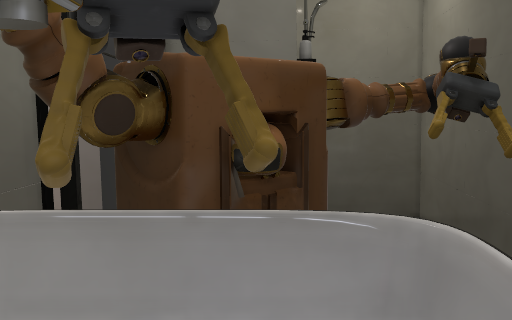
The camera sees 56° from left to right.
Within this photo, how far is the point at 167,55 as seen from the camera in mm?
723

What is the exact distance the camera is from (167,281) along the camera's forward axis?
1.320 ft

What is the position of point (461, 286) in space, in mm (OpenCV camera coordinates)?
(130, 80, 307)

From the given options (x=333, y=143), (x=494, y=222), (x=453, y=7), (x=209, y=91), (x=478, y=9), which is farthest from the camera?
(x=333, y=143)

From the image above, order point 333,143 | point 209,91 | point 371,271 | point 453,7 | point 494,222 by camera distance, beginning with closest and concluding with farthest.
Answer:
point 371,271 → point 209,91 → point 494,222 → point 453,7 → point 333,143

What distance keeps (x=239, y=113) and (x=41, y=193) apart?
0.845 meters

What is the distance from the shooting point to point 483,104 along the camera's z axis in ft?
2.550

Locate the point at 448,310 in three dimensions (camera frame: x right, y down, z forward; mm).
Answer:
(126, 99, 317)

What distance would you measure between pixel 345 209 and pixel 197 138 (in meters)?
3.835

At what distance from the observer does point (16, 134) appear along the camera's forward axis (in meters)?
0.915

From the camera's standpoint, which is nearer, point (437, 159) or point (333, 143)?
point (437, 159)

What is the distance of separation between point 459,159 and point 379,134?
1090 millimetres

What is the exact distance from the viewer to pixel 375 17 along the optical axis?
166.00 inches

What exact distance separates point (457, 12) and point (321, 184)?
2.908m

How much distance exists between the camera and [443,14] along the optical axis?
11.842ft

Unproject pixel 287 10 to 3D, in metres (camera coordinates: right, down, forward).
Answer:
(0.125, -0.593, 1.921)

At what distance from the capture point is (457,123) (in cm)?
332.0

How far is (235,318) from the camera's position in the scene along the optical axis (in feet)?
1.283

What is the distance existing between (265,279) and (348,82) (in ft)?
2.277

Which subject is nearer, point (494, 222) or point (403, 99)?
point (403, 99)

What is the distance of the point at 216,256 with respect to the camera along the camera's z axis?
1.317ft

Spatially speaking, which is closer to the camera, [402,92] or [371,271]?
[371,271]

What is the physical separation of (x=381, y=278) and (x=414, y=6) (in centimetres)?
426.0
